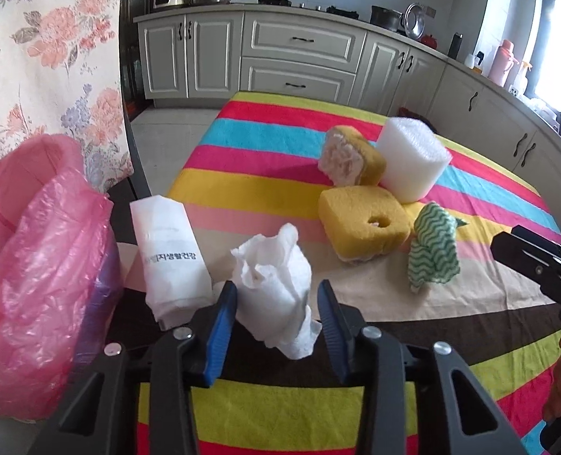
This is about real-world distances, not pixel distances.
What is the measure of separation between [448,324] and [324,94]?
5.295ft

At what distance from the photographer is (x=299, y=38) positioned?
114.4 centimetres

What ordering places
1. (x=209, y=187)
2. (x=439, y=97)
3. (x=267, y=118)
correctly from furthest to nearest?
(x=439, y=97) → (x=267, y=118) → (x=209, y=187)

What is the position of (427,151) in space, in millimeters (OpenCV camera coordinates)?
(134, -69, 184)

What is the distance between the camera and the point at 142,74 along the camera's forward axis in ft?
4.334

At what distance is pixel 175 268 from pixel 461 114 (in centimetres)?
158.8

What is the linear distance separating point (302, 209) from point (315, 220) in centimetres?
1.5

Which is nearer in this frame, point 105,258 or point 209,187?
point 105,258

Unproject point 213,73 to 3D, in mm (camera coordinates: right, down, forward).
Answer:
(-445, -1044, 1355)

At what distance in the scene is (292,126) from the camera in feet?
0.975

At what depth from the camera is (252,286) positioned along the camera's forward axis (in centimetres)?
11.1

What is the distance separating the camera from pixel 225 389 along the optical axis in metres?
0.115

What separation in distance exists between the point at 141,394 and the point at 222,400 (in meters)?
0.051

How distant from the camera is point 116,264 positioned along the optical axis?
14.4cm

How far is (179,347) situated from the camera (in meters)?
0.068

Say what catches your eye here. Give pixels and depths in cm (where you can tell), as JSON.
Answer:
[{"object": "crumpled white tissue", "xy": [275, 280], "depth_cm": 11.2}, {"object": "pink-lined bin", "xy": [23, 264]}, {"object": "striped tablecloth", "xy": [279, 410], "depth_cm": 11.1}, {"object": "white printed packet", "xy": [169, 260], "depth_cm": 13.2}]

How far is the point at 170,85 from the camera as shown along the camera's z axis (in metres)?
1.411

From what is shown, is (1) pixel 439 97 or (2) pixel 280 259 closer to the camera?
(2) pixel 280 259
